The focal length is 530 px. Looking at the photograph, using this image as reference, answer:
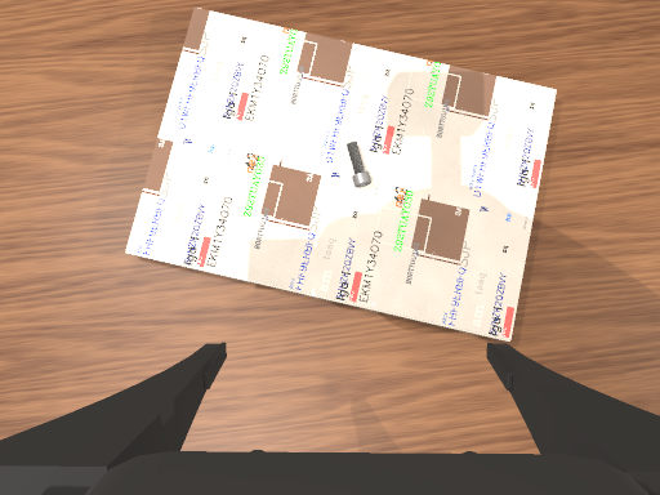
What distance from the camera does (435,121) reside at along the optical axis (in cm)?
29.2

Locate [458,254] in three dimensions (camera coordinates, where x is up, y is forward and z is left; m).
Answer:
(-0.004, 0.283, -0.069)

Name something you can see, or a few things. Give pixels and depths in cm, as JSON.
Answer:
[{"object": "bolt", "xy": [357, 165], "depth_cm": 28.0}, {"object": "book", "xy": [295, 191], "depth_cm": 28.5}]

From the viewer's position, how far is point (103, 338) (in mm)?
288

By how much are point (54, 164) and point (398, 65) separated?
0.667 ft

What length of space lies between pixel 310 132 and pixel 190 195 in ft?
0.24

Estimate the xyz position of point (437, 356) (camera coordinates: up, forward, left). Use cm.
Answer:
(-6.0, 29.1, -6.0)

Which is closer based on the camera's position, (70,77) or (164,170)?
(164,170)

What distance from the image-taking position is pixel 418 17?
0.32 metres

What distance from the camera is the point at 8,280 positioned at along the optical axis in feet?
0.95

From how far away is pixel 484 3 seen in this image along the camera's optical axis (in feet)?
1.04

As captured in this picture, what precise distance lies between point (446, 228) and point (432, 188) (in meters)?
0.02

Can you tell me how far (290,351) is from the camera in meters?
0.29

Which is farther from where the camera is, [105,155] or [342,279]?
[105,155]

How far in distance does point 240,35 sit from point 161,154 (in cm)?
8.0

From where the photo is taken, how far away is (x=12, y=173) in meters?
0.30

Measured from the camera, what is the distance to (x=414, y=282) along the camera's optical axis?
28.0 centimetres
